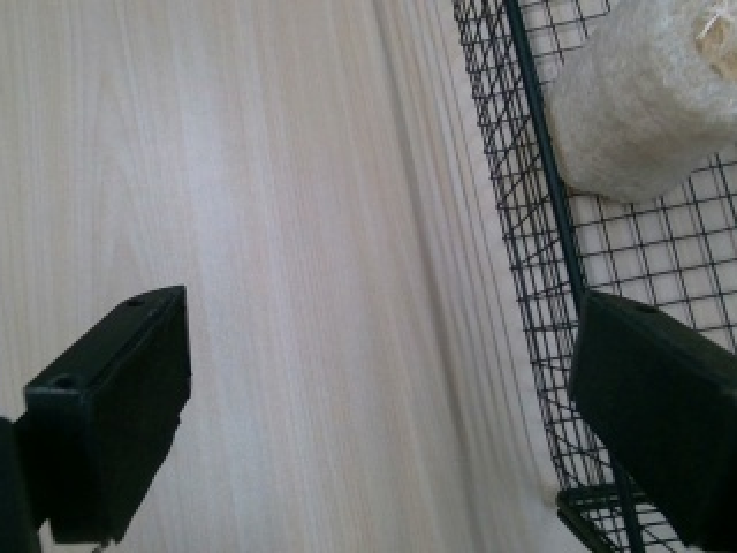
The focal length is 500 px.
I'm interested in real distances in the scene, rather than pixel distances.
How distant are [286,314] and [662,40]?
0.538 ft

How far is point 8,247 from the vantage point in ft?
0.761

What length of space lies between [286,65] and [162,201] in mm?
89

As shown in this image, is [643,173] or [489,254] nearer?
[643,173]

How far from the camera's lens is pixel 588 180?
20.8 cm

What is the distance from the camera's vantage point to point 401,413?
21.6 centimetres

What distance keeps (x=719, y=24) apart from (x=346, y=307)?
156 millimetres

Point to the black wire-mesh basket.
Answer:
(535,173)

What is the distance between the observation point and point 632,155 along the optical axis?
18.0 centimetres

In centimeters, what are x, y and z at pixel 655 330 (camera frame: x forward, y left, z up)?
(8.0, -4.4, -0.8)

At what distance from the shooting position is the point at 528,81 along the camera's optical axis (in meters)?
0.146

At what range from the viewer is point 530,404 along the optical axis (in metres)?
0.214

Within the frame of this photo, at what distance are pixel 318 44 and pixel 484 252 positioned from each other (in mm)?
126

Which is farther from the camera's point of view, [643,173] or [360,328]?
[360,328]

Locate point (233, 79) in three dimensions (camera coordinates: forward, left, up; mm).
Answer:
(238, 66, 96)

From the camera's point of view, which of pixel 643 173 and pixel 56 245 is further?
pixel 56 245

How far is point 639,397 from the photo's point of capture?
0.267 feet

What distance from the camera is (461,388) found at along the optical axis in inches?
8.50
